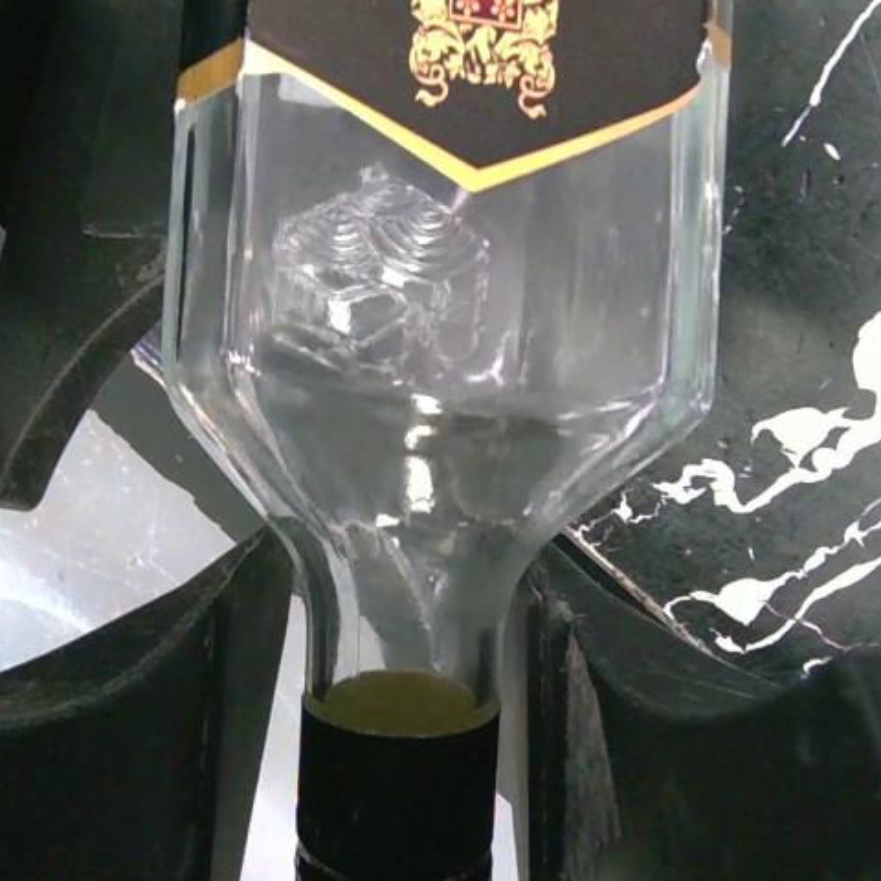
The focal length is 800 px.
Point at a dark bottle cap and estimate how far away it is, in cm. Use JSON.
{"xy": [397, 793], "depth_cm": 10.8}
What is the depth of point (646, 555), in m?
0.259
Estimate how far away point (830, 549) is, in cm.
22.8
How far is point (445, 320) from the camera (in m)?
0.099
